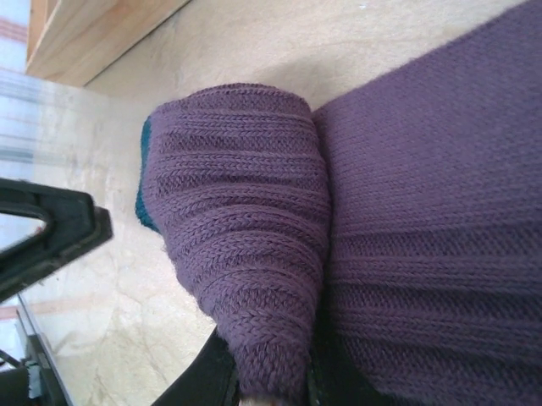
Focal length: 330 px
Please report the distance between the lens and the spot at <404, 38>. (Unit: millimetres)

Estimated at 89 mm.

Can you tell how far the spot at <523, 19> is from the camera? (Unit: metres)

The camera is 0.07 m from the spot at <523, 19>.

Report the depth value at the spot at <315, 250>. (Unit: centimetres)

Looks like 8 cm.

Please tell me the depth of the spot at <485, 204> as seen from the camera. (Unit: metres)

It's 0.06 m away.

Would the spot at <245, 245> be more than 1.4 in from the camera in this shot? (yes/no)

yes

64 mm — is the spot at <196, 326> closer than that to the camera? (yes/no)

no

